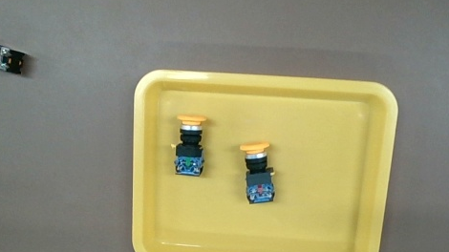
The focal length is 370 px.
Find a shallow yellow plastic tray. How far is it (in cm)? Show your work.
Position in the image: (328, 128)
Endpoints: (134, 168), (387, 183)
Span in the image = √((387 − 134)² + (183 − 168)²) = 253 px
Real span ≈ 33.0 cm
Depth = focal length × real span ÷ span in the image = 370 × 33.0 ÷ 253 = 48.3 cm
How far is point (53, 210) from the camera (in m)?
0.536
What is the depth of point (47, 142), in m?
0.518
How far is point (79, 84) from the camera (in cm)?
50.1
